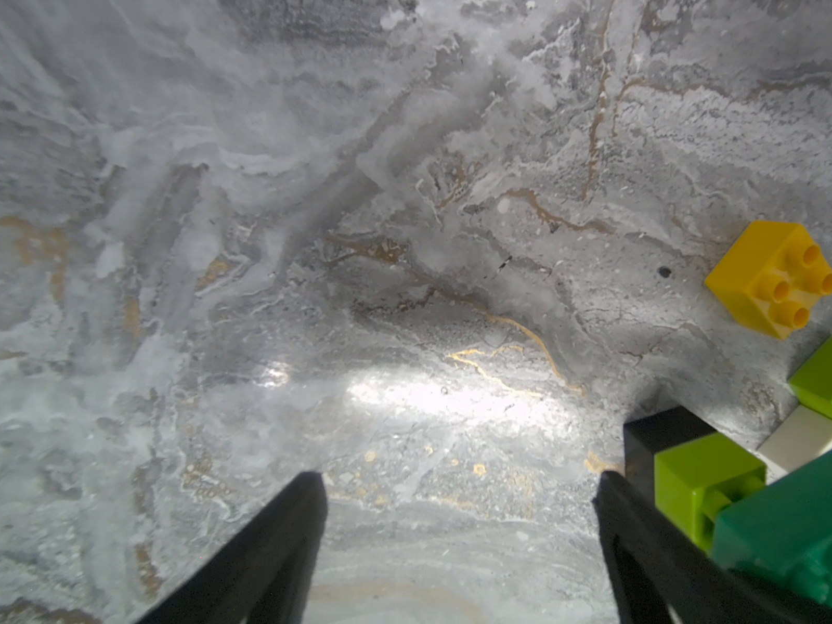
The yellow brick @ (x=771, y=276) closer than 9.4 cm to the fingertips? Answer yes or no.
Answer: no
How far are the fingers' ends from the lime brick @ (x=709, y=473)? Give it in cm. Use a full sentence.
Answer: The gap between the jaw tips and the lime brick @ (x=709, y=473) is about 9.6 cm.
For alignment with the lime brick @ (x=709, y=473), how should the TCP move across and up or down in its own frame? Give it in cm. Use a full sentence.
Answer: Aligning the claw with the lime brick @ (x=709, y=473) in the gripper's frame takes 9.0 cm right and 2.3 cm down.
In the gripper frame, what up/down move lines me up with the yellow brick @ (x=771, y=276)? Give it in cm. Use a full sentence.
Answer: The gripper's vertical error to the yellow brick @ (x=771, y=276), expressed in its own frame, is 3.5 cm up.
